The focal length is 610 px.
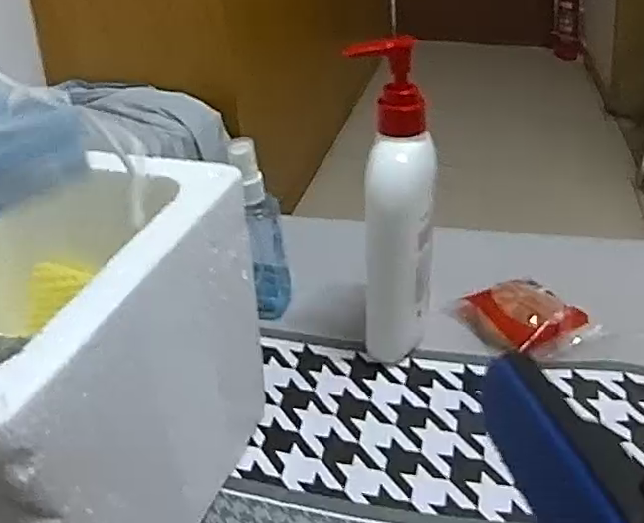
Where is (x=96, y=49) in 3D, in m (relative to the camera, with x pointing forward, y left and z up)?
(1.470, 0.595, 0.559)

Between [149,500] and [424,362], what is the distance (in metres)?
0.211

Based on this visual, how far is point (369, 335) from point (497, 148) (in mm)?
2162

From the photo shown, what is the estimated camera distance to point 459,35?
3610 mm

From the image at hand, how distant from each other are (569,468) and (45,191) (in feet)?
0.686

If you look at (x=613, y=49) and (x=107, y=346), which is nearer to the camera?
(x=107, y=346)

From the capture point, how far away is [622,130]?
2.460 meters

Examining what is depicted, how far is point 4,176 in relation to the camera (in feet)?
0.675

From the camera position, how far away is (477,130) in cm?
252.8

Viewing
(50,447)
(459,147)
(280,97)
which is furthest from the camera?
(459,147)

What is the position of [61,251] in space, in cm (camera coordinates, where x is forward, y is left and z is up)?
(32.5, 14.7, 0.3)

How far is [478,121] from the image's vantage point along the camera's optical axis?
2612mm

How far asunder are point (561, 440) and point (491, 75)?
3.293 metres

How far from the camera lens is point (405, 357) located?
39.8cm

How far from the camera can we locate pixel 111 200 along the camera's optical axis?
0.294 metres

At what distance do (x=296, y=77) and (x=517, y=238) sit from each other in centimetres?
154.7

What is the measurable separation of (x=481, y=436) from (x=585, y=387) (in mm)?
80

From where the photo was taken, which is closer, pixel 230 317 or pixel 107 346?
pixel 107 346

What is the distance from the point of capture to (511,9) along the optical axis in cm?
342.3

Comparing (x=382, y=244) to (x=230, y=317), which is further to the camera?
(x=382, y=244)

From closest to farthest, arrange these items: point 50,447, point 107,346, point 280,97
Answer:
point 50,447
point 107,346
point 280,97

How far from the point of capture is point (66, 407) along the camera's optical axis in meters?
0.176

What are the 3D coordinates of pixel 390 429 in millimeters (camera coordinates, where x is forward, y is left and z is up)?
(349, -42, -99)
